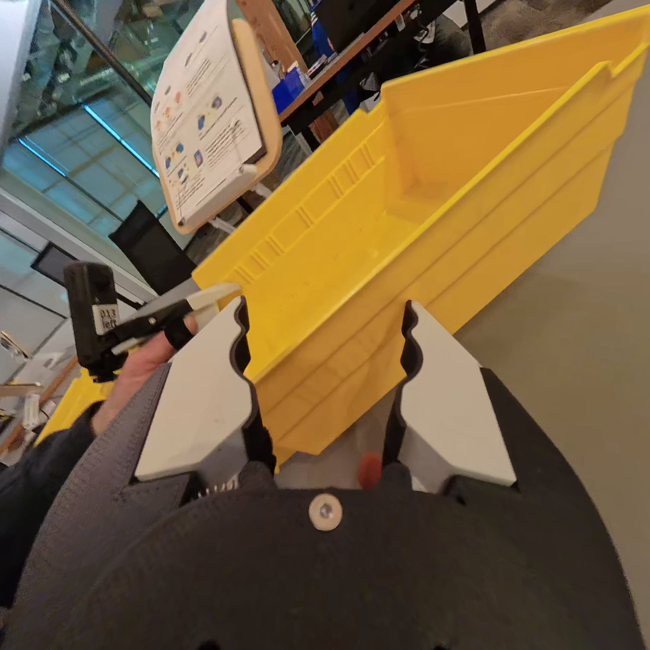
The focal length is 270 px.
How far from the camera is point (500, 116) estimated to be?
0.635 ft

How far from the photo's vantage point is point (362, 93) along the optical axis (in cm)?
217.5

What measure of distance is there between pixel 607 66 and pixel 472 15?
1.974 meters

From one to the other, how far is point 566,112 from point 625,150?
22.0 cm

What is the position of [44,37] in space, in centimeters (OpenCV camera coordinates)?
(-324.5, -331.9, 315.1)

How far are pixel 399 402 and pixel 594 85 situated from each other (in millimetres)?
168

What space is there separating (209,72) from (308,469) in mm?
636

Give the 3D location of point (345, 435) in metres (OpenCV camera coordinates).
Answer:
(0.019, 0.103, 0.255)

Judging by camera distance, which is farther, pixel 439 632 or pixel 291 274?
pixel 291 274

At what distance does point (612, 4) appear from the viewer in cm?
40.1

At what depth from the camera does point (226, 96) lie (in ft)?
1.507

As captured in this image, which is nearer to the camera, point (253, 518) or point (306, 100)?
point (253, 518)

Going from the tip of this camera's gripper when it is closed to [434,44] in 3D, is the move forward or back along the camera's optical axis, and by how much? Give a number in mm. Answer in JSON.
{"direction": "forward", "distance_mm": 1611}

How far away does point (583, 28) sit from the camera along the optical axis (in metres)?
0.136

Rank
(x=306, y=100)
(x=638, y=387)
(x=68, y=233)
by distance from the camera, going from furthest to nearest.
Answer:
(x=68, y=233)
(x=306, y=100)
(x=638, y=387)

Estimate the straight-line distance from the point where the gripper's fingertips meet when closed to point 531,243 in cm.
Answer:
13.2

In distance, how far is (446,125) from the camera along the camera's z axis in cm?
23.6

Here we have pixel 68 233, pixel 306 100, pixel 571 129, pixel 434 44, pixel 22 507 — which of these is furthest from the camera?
pixel 68 233

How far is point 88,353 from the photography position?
0.284 m

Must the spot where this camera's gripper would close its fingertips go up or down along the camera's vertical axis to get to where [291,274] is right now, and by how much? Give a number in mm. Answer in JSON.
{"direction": "up", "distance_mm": 46}

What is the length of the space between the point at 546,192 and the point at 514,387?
0.126m

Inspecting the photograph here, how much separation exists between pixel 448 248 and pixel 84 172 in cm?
657.0

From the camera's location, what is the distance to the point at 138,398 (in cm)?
7.6

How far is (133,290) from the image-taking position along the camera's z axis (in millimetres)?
4934

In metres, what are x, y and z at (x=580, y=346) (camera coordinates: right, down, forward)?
(0.174, 0.014, 0.185)

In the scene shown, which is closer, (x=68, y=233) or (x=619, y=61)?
(x=619, y=61)

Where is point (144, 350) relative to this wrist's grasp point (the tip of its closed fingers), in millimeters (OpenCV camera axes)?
(-180, 40, 118)
